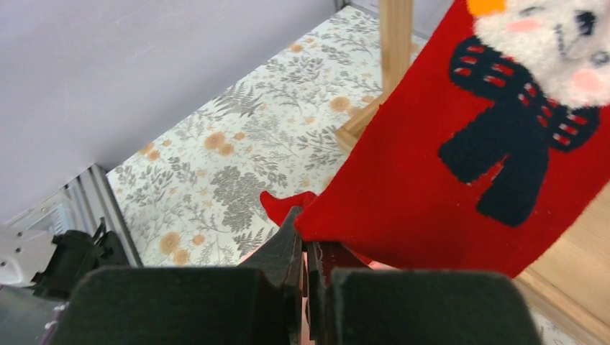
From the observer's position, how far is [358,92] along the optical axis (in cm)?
62.0

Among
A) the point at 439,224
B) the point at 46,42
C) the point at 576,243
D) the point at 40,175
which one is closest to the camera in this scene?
the point at 439,224

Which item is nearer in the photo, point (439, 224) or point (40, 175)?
point (439, 224)

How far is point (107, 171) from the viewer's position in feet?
2.360

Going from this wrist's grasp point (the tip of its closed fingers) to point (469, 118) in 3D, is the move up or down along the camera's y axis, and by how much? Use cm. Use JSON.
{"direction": "up", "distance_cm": 3.7}

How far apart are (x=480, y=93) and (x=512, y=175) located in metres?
0.029

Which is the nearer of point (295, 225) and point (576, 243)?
point (295, 225)

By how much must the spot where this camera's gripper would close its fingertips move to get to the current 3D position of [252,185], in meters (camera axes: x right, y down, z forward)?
(-0.098, -0.001, 0.411)

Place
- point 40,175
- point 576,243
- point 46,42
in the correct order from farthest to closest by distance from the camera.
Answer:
1. point 40,175
2. point 46,42
3. point 576,243

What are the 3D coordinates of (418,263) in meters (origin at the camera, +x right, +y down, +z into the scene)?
(0.038, 0.030, 0.107)

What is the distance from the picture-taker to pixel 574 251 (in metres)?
0.385

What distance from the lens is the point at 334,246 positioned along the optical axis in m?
0.094

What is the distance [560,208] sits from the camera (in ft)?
0.346

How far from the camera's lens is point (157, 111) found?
2.318 feet

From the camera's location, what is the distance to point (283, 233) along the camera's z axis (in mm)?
106

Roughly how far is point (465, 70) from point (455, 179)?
0.035m

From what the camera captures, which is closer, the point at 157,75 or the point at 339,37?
the point at 157,75

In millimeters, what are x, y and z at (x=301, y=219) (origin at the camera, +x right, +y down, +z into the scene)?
(-2, 14, 100)

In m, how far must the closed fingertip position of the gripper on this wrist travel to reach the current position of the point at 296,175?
0.403

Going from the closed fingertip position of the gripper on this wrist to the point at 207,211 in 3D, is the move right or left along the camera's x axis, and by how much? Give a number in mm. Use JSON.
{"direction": "left", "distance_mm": 178}

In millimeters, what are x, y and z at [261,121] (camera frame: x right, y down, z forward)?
(-96, -113, 640)

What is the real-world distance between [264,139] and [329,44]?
0.945 feet

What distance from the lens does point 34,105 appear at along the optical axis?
0.562 meters

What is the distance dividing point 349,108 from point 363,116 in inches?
3.55

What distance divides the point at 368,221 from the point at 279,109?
0.570 m

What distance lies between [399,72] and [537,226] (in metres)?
0.407

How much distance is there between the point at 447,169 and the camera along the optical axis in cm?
10.1
